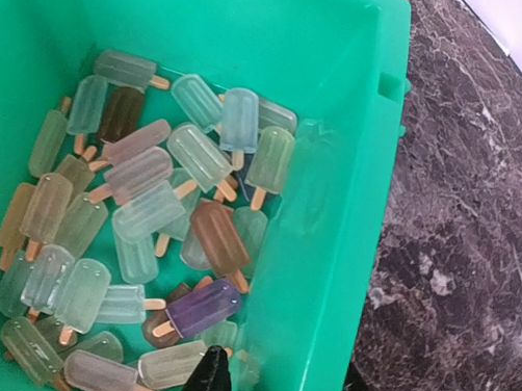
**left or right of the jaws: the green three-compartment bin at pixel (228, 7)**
left

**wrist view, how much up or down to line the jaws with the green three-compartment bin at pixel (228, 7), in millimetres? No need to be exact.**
92mm up

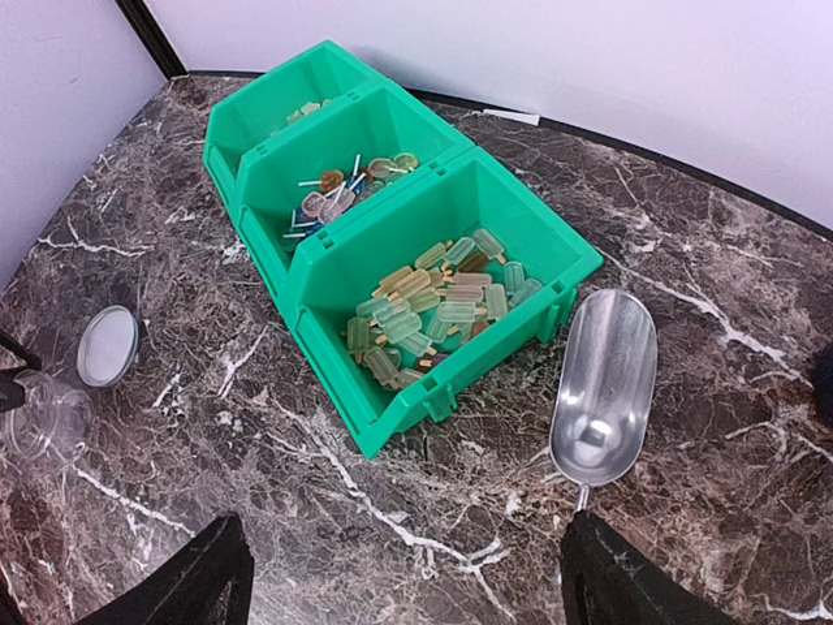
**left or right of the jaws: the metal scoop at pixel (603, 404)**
right

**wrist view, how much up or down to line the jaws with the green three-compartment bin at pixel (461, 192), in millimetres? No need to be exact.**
32mm up

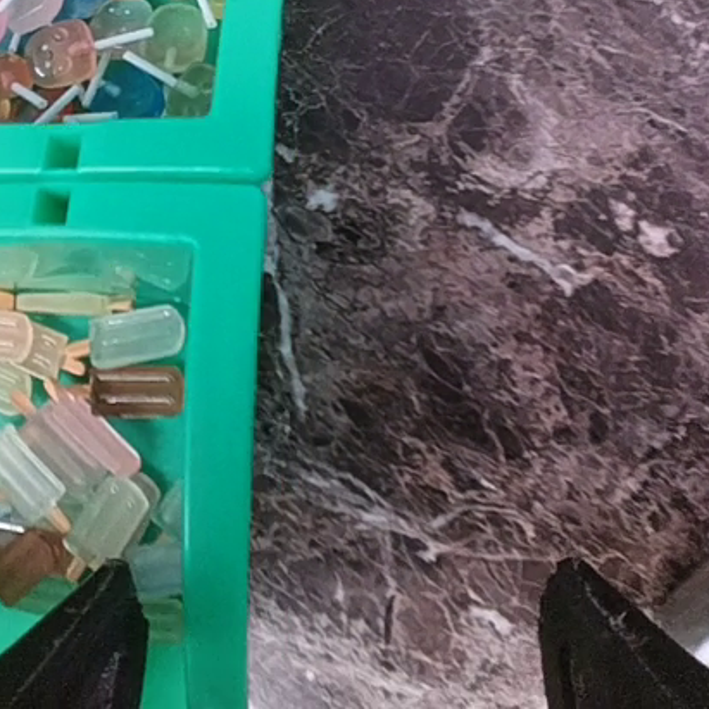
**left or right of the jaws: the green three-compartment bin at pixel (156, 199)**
left

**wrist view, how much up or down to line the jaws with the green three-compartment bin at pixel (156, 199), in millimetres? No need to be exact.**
63mm up

